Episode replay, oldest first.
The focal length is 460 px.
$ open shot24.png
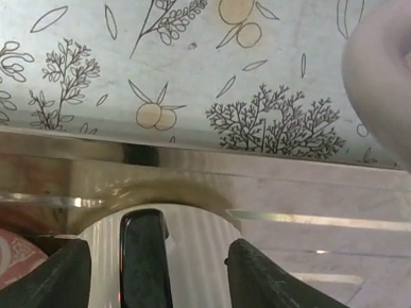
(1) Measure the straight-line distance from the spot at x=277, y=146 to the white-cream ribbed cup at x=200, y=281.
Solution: 6.4 cm
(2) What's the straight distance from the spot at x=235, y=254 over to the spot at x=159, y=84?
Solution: 6.5 cm
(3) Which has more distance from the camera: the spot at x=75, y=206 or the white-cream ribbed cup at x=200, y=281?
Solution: the spot at x=75, y=206
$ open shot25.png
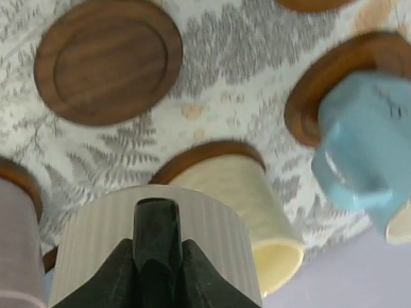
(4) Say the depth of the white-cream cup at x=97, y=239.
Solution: 16.5 cm
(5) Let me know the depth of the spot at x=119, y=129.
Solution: 31.8 cm
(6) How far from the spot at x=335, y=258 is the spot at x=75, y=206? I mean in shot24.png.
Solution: 13.6 cm
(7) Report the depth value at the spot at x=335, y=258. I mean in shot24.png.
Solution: 24.0 cm
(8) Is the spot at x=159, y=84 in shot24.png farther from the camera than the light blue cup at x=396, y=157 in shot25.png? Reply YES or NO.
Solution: NO
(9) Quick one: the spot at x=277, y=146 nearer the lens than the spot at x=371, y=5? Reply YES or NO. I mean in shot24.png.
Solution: NO
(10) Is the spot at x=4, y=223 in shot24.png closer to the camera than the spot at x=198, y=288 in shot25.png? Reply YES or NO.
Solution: NO
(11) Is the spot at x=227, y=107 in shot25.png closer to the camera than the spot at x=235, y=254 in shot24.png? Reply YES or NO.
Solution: NO
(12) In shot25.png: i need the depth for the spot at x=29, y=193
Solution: 30.8 cm
